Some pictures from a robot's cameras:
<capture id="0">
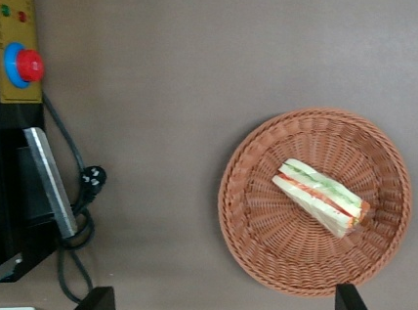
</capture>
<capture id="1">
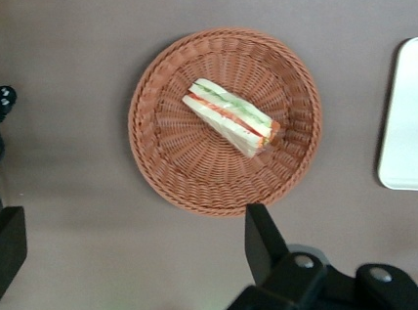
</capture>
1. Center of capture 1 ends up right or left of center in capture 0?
right
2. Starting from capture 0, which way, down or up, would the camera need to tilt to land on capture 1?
down
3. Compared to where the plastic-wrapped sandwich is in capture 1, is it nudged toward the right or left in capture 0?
right
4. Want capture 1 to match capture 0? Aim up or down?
up
